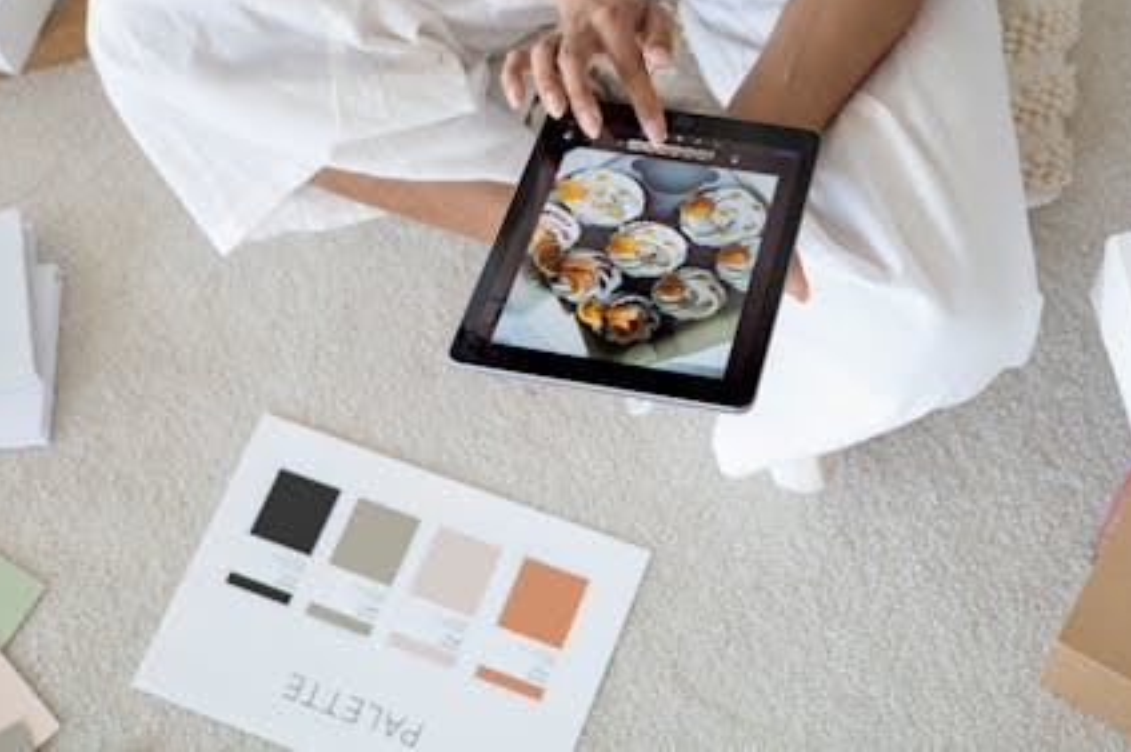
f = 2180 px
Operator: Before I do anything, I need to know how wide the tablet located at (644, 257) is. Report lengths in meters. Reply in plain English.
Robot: From the image, the width of the tablet located at (644, 257) is estimated at 0.20 m.
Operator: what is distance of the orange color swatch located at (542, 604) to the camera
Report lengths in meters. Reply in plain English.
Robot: From the lens, the orange color swatch located at (542, 604) is about 1.65 m away.
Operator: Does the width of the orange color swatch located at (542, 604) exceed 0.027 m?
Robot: Yes
